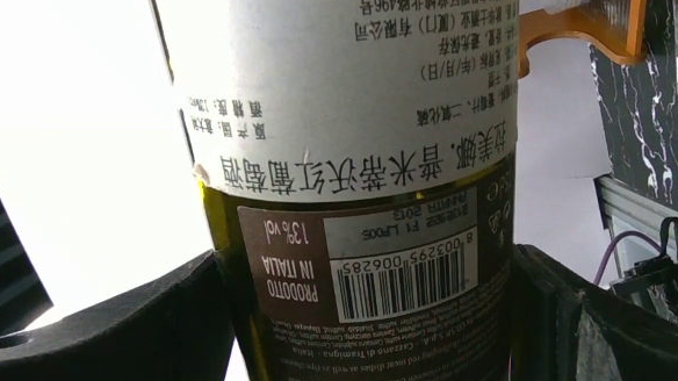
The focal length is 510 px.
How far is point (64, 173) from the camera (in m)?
0.780
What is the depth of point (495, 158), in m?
0.093
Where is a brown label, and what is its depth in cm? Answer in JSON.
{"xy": [381, 278], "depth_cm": 8.8}
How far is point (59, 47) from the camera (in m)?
0.730
